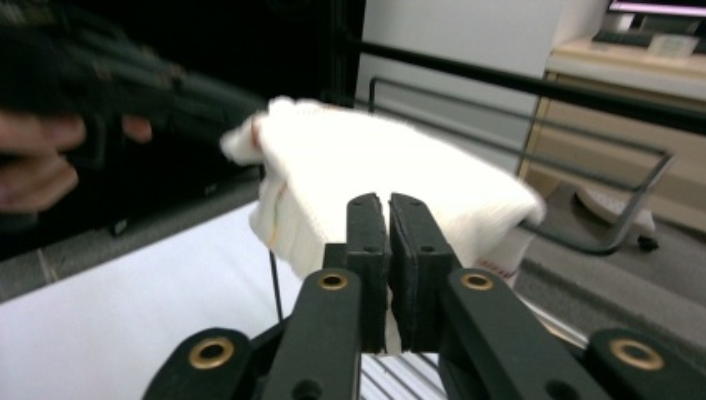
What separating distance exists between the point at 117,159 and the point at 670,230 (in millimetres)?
2300

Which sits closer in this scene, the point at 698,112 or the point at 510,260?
the point at 510,260

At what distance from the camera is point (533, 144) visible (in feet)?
4.320

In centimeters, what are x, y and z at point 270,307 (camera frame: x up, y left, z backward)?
(-12.5, 9.5, -41.9)

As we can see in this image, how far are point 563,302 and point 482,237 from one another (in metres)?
1.348

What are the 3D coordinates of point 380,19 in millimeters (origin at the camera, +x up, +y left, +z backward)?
(773, -121, -1545)

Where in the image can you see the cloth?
[375, 179]

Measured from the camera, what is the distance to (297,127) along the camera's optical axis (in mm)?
166

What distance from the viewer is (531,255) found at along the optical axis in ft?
4.671

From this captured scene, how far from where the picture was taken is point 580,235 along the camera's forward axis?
5.016 ft

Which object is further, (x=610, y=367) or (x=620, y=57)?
(x=620, y=57)

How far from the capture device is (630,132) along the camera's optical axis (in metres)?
1.090

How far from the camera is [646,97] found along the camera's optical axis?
39.07 inches

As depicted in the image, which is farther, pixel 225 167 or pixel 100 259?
pixel 225 167

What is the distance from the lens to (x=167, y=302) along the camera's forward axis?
1.386 ft

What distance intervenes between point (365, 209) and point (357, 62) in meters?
1.741

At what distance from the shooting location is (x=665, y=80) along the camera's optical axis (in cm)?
94.8
